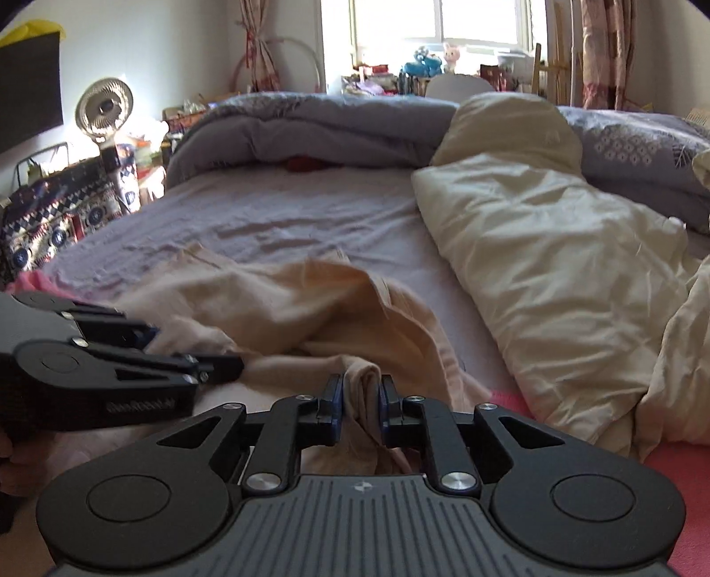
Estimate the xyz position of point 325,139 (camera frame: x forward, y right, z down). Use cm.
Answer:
(65.0, -8.0, -36.1)

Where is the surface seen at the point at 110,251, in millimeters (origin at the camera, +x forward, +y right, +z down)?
(353, -345, -76)

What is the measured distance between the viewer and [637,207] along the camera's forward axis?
0.806 ft

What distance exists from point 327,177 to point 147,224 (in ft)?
1.086

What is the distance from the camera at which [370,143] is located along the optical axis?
0.634m

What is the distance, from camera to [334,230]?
0.363 m

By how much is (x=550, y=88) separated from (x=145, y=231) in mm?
2132

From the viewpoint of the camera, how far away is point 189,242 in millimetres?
336

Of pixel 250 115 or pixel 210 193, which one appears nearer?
pixel 210 193

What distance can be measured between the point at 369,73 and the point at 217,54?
1204mm

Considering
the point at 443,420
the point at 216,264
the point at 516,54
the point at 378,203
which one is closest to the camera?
the point at 443,420

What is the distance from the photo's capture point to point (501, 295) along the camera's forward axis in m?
0.214

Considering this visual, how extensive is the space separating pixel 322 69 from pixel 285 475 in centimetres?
237.5

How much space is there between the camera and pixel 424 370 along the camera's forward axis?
0.478 feet

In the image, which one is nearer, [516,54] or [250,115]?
[250,115]

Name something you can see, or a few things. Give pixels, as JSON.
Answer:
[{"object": "pink cloth", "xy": [675, 462]}, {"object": "fan", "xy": [104, 109]}]

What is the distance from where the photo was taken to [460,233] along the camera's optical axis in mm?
289

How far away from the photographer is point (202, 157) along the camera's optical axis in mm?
720
